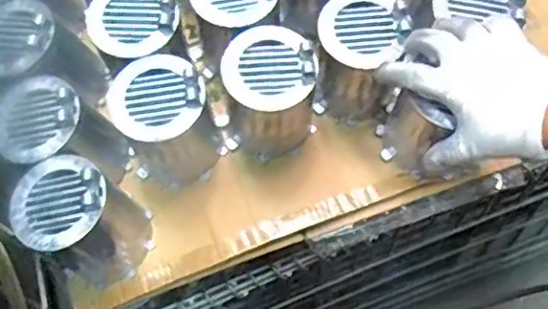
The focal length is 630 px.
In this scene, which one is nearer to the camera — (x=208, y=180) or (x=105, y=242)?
(x=105, y=242)

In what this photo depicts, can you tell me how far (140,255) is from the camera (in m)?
0.624

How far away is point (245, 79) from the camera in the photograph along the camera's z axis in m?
0.574

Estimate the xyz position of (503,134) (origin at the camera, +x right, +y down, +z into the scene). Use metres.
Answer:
(0.176, -0.015, 0.480)

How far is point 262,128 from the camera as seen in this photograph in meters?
0.648

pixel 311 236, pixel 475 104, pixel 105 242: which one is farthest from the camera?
pixel 311 236

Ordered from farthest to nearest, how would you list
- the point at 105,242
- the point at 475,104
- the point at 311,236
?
the point at 311,236 > the point at 105,242 > the point at 475,104

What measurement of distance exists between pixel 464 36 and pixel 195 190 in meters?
0.299

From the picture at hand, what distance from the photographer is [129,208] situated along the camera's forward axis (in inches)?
24.06

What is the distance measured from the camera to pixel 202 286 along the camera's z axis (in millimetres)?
650

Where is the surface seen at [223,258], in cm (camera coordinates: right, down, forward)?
(-5.1, 10.4, 62.8)

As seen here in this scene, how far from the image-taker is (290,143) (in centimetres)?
65.3

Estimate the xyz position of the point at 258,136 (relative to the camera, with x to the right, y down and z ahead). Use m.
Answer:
(-0.016, -0.019, 0.647)

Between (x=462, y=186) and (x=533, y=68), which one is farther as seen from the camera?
(x=462, y=186)

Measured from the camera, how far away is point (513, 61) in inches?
19.94

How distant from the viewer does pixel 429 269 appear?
3.031 feet

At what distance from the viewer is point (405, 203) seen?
0.647 m

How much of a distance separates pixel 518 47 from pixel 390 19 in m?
0.127

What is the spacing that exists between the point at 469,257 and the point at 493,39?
49.6 centimetres

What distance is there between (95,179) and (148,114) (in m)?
0.075

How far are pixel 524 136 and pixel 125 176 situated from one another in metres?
0.399

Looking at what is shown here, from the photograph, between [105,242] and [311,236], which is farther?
[311,236]

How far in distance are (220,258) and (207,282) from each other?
40 mm
